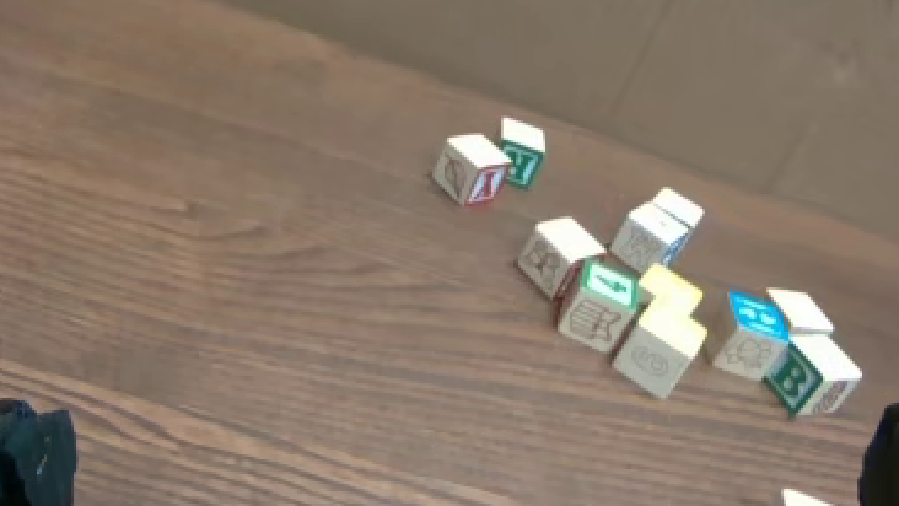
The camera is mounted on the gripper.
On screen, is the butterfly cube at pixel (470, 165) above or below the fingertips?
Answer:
The butterfly cube at pixel (470, 165) appears above the fingertips in the shot.
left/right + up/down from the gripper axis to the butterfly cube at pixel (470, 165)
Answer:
It's 1.9 centimetres right and 13.3 centimetres down.
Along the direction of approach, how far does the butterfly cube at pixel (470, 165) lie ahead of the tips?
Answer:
35.0 centimetres.
